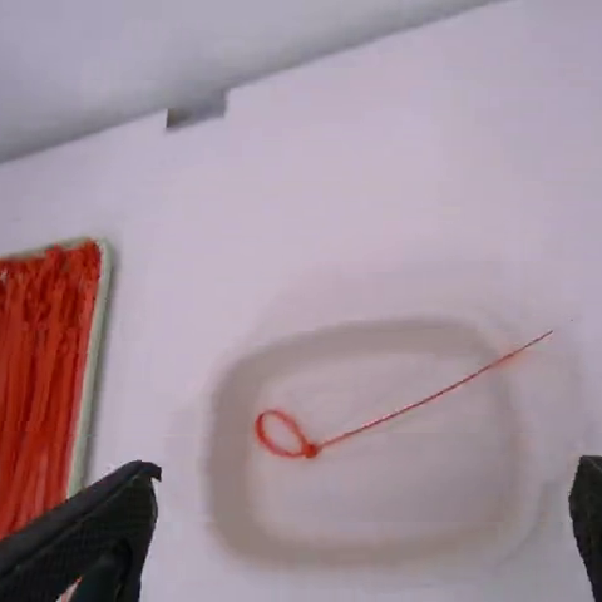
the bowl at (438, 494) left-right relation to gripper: Right
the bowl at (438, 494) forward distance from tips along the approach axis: 13.6 centimetres
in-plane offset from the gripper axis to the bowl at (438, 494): 4.1 centimetres to the right, 14.7 centimetres down
